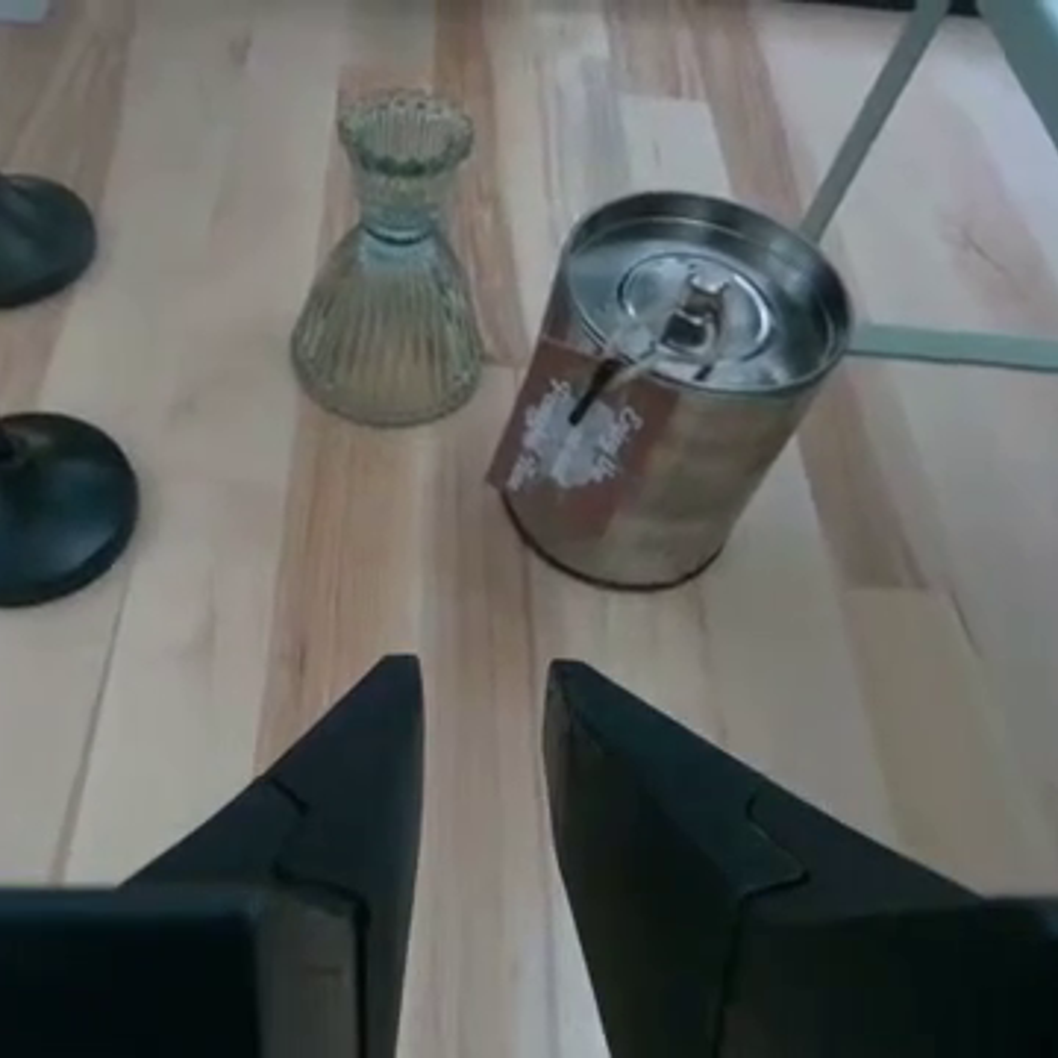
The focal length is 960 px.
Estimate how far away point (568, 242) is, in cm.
24.8
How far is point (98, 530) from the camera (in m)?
0.28
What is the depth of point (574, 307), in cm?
23.4
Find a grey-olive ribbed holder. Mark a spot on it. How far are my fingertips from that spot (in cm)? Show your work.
Where the fingertips would meet: at (491, 696), depth ~ 10.9 cm
Grey-olive ribbed holder: at (392, 265), depth ~ 29.9 cm
Forward = object depth - fingertip depth = 29.9 - 10.9 = 19.0 cm
Right of the fingertips ~ -1.2 cm
Down from the fingertips ~ -10.2 cm
Distance = sqrt(forward**2 + right**2 + down**2) = sqrt(19.0**2 + (-1.2)**2 + (-10.2)**2) = 21.6 cm
